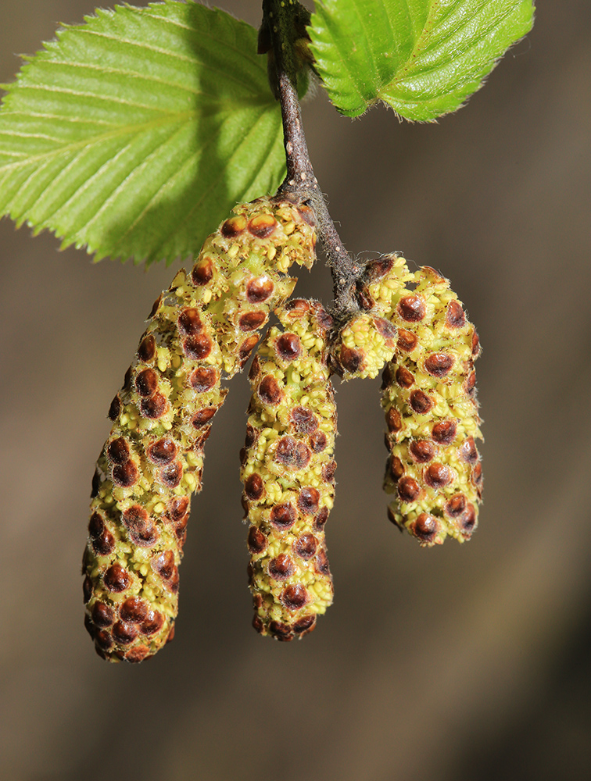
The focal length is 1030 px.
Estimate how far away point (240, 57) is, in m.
0.102
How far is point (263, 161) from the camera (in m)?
0.107
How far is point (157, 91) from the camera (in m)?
0.103
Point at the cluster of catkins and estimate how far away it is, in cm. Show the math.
Position in the image: (277, 426)
Edges: (86, 626), (427, 270)
Apparent size = √((427 − 86)² + (626 − 270)²) = 493 px
Actual size ≈ 4.2 cm
Depth = focal length × actual size / apparent size = 1030 × 4.2 / 493 = 8.8 cm
